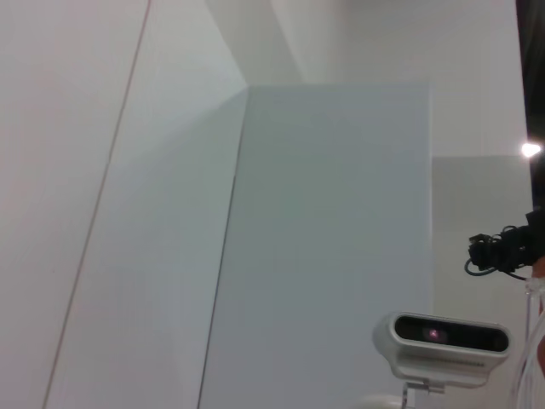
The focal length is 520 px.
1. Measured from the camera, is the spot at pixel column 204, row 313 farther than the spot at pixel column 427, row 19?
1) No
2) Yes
1)
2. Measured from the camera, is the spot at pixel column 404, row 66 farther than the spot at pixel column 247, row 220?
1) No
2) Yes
2)
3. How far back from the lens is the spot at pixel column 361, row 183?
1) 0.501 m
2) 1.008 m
2)
